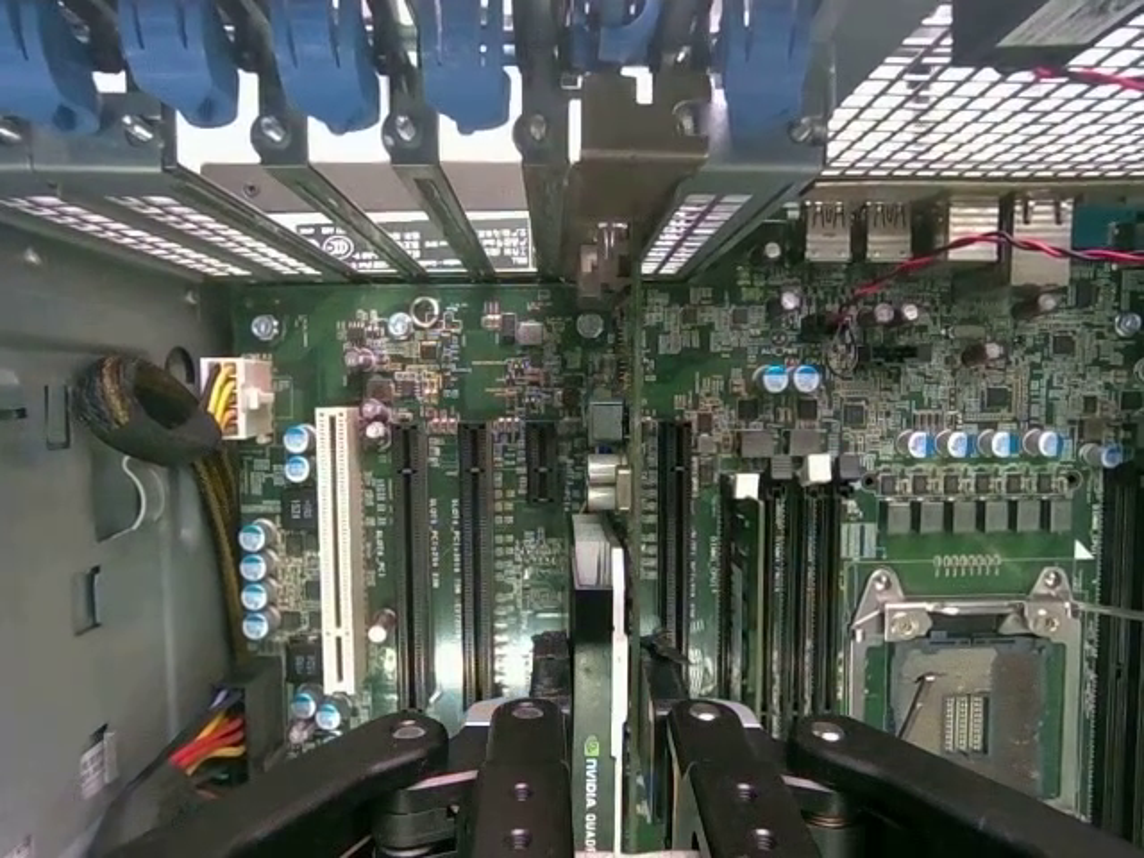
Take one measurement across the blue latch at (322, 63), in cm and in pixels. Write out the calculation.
Physical span ≈ 1.3 cm
Edges: (281, 73), (371, 52)
Span in pixels = √((371 − 281)² + (73 − 52)²) = 92 px
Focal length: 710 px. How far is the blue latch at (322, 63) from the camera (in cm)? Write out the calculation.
Distance = focal length × physical span / span in pixels = 710 × 1.3 / 92 = 10.0 cm
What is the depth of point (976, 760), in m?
0.226
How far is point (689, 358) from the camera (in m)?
0.219
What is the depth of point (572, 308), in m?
0.218
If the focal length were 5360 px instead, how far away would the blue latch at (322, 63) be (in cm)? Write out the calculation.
Distance = focal length × physical span / span in pixels = 5360 × 1.3 / 92 = 75.7 cm
